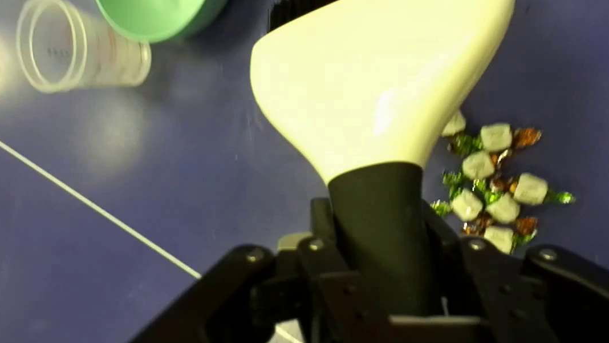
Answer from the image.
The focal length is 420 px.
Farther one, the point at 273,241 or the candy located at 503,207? The point at 273,241 lies farther out.
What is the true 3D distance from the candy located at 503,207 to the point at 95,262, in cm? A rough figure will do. Just about 51 centimetres.
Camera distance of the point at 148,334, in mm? The camera is 88 millimetres from the point at 148,334.
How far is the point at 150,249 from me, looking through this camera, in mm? Estimated at 528 millimetres.
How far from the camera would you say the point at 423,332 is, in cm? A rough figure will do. Approximately 9 centimetres.
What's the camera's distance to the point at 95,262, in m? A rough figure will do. I'd say 0.57 metres.
